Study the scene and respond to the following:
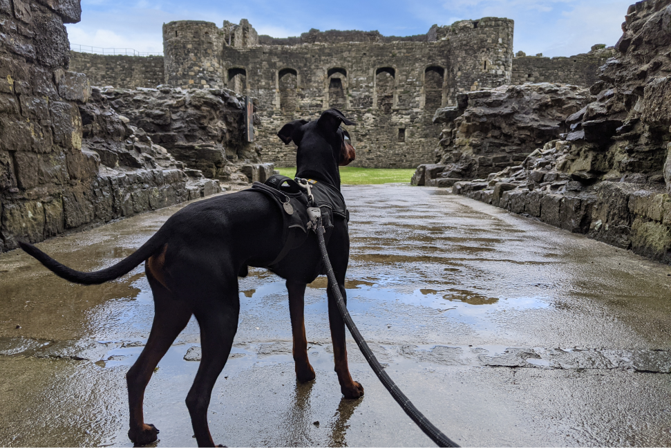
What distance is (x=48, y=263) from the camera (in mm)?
1367

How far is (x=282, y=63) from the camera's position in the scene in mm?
28844

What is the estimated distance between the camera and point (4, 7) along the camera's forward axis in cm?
453

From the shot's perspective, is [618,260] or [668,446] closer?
[668,446]

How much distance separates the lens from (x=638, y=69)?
5312 mm

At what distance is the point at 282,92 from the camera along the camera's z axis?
30344mm

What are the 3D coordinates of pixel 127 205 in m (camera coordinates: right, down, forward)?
(-3.22, -0.28, 7.18)

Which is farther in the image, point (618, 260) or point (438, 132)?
point (438, 132)

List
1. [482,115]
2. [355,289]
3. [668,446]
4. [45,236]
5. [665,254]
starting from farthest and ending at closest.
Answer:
[482,115]
[45,236]
[665,254]
[355,289]
[668,446]

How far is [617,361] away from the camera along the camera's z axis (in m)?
2.18

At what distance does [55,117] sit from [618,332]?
581 cm

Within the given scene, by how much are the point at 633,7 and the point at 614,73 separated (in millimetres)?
793

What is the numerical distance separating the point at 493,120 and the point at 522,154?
4.25 feet

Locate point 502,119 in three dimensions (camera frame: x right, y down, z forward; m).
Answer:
(4.84, -3.04, 13.47)

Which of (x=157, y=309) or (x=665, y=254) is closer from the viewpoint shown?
(x=157, y=309)

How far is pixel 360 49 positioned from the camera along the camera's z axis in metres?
28.3

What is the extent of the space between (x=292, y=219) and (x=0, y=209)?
399 cm

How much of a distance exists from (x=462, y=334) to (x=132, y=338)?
5.88 ft

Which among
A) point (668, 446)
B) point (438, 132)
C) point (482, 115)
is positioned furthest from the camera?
point (438, 132)

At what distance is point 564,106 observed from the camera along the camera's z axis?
1320 cm

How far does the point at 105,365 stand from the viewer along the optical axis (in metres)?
2.16

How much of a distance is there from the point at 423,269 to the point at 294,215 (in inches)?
100

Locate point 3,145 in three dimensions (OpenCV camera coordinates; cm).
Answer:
(-317, -75, 443)
